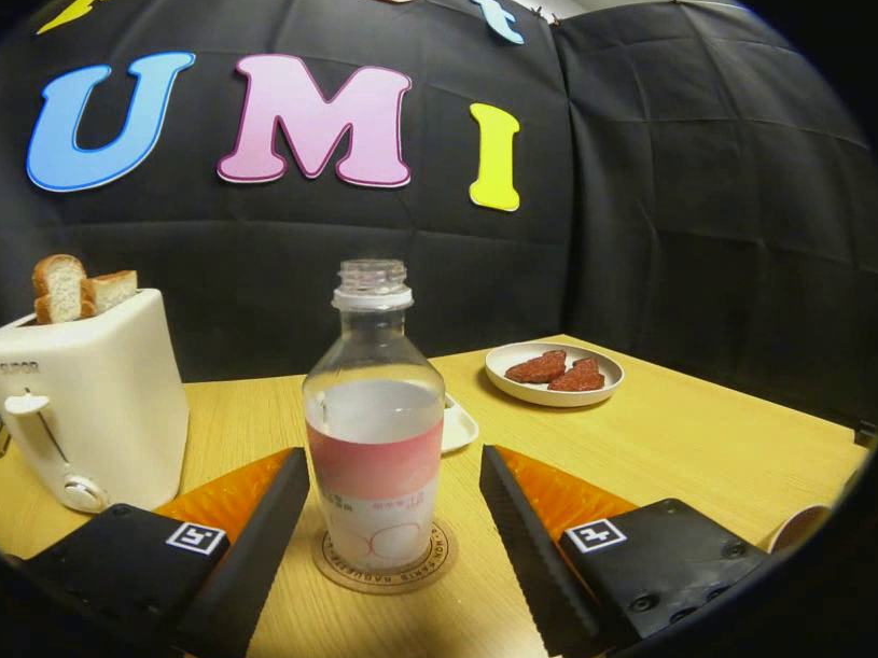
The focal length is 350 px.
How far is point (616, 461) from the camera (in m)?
0.279
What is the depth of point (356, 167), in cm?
58.0
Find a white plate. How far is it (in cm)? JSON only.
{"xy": [554, 389], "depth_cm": 42.1}
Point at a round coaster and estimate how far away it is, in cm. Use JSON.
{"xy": [384, 568], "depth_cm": 14.9}
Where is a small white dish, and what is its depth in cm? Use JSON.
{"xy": [459, 425], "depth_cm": 35.8}
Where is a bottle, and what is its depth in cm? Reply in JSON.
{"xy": [373, 425], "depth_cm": 12.3}
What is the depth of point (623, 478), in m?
0.249
